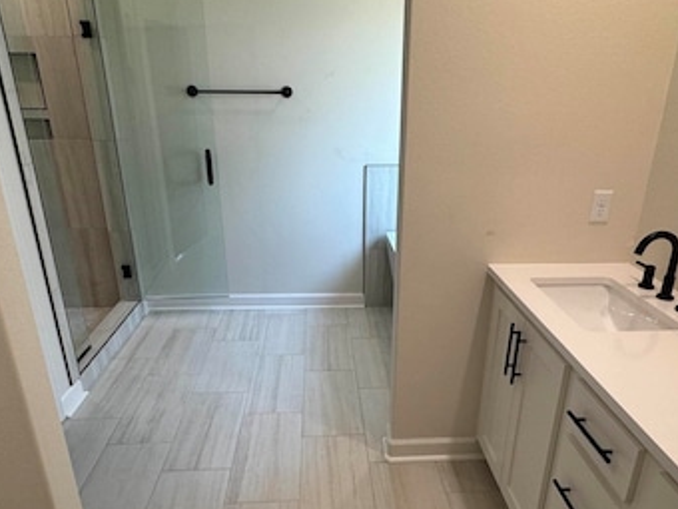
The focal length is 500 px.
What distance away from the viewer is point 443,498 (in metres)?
1.89

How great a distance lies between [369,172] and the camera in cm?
336

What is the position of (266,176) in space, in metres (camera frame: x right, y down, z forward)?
(-0.47, -0.49, 3.36)

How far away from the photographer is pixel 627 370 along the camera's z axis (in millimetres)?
1125

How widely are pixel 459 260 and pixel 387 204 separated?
1.67 meters

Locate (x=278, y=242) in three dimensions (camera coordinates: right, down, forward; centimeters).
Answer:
(-41, -6, 350)

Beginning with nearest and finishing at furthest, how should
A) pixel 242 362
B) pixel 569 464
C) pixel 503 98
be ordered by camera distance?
pixel 569 464, pixel 503 98, pixel 242 362

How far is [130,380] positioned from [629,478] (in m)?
2.47

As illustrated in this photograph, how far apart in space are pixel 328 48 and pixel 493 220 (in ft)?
6.05

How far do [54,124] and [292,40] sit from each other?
4.61ft

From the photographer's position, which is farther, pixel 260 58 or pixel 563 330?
pixel 260 58

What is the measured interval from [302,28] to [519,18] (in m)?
1.79

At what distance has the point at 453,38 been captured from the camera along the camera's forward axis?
5.30 feet

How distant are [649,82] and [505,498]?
1.50m

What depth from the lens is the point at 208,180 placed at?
11.0ft

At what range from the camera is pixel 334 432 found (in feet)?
7.46

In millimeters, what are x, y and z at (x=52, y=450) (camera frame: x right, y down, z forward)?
(-698, 485, 1215)

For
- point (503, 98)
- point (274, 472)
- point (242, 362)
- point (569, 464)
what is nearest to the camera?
point (569, 464)

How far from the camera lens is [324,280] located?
3.59 m

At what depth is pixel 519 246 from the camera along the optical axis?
184 cm

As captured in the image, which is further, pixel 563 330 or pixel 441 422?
pixel 441 422

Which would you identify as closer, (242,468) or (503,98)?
(503,98)

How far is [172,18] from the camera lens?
3.09 m
